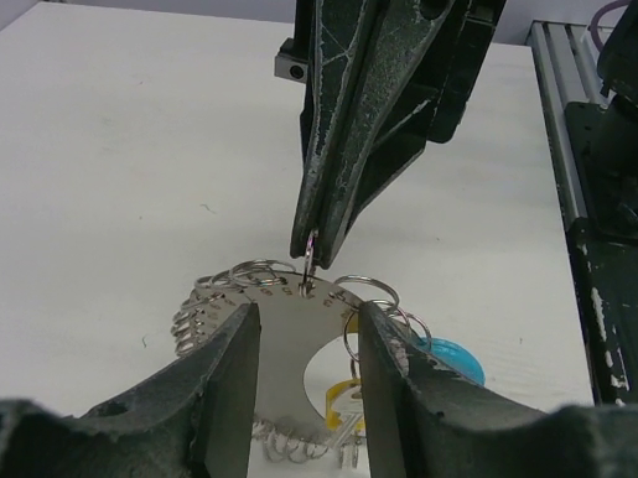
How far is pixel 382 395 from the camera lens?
9.4cm

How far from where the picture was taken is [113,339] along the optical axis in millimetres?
337

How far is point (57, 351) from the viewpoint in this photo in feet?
1.085

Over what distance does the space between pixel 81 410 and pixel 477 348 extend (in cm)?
26.7

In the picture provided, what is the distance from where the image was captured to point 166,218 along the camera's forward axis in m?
0.417

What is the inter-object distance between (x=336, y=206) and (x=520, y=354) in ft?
0.827

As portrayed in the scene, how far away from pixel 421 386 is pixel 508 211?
1.248 ft

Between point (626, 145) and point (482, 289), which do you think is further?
point (626, 145)

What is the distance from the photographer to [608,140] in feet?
1.408

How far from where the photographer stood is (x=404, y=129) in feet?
0.610

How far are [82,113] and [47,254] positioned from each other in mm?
204

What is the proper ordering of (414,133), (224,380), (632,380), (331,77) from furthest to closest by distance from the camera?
(632,380) → (414,133) → (331,77) → (224,380)

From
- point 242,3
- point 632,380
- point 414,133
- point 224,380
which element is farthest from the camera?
point 242,3

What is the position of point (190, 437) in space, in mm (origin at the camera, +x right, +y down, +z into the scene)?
(-16, 25, 61)

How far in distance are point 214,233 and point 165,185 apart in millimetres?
81

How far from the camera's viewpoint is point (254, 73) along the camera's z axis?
580 millimetres

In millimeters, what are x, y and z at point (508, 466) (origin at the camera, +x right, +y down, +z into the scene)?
(16, 20, 41)

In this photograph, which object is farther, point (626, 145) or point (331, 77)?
point (626, 145)

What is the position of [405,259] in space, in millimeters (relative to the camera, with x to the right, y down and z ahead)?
(69, 17, 389)

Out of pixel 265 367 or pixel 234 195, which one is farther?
pixel 234 195

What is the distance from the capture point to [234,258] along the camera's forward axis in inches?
15.26

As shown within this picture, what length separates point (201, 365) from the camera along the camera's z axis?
0.306ft

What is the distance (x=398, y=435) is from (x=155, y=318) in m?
0.306
